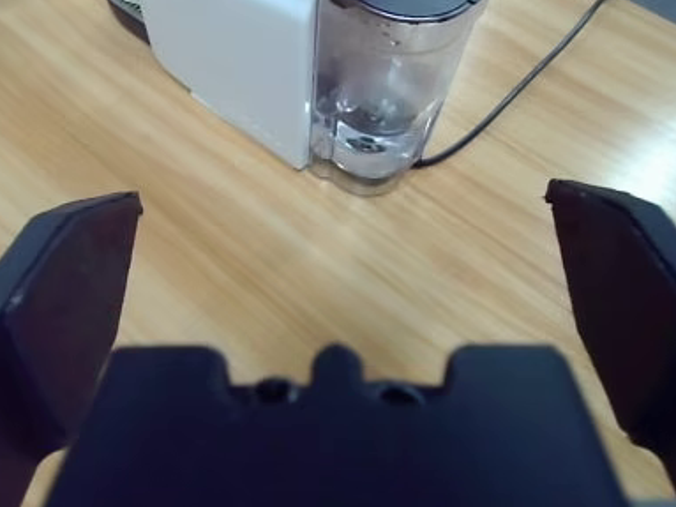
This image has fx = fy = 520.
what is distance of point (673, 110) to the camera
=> about 48.3 cm
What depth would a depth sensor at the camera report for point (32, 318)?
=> about 7.6 cm
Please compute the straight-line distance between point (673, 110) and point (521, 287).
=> about 26.0 cm
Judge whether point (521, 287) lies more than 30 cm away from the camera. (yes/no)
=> yes
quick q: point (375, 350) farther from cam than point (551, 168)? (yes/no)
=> no
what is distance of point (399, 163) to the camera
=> about 38.4 cm
